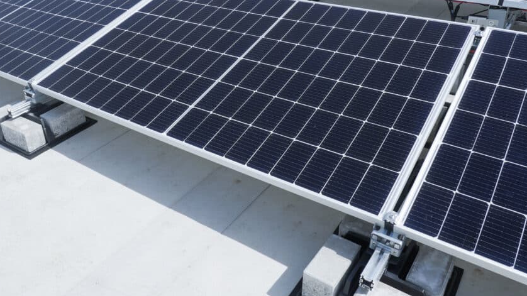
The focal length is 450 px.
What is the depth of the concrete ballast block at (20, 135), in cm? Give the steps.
Edge pixels: (2, 134), (45, 134)
Physical size ≈ 20.8 cm
Size in pixels = 45 − 2 = 43 px
Depth = focal length × physical size ÷ size in pixels = 450 × 20.8 ÷ 43 = 217.7 cm
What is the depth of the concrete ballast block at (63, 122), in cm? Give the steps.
Edge pixels: (46, 132), (84, 112)
Physical size ≈ 22.4 cm
Size in pixels = √((84 − 46)² + (132 − 112)²) = 43 px
Depth = focal length × physical size ÷ size in pixels = 450 × 22.4 ÷ 43 = 234.4 cm
